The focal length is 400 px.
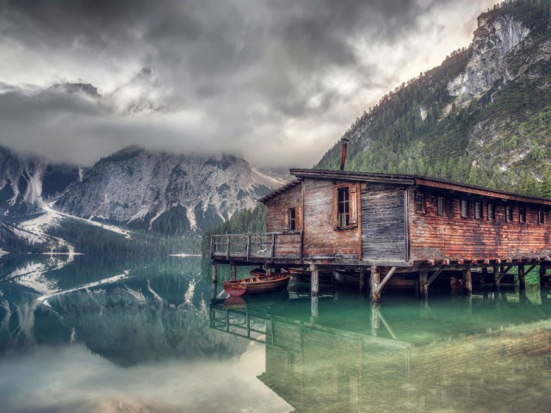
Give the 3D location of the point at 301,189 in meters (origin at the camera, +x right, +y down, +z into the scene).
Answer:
(1.94, -1.24, 29.77)

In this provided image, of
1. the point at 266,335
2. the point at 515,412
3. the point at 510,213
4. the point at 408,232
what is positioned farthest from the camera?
the point at 510,213

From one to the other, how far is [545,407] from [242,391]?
693 cm

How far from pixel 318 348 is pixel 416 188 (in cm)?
1288

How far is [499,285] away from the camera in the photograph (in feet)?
116

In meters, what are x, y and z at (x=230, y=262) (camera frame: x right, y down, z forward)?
(-4.11, 5.12, 36.66)

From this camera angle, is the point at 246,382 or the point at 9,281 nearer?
the point at 246,382

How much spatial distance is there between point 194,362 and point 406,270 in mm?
16071

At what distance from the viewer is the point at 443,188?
24656 millimetres

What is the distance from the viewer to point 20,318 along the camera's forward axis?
2472 centimetres

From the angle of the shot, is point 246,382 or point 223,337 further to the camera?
point 223,337

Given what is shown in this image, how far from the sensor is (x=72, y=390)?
37.2 feet

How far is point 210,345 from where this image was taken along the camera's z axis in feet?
54.5

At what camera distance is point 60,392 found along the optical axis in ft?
36.5

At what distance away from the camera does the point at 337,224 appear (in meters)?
26.9

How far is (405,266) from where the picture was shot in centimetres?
2338

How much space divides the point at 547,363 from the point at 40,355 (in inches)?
683

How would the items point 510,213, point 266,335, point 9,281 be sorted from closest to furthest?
point 266,335
point 510,213
point 9,281

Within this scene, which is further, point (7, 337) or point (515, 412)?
point (7, 337)

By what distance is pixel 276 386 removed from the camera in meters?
10.6

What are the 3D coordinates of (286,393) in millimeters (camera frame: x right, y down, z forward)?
(265, 4619, 9953)

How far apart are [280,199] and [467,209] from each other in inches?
581

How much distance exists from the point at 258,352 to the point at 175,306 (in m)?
16.8
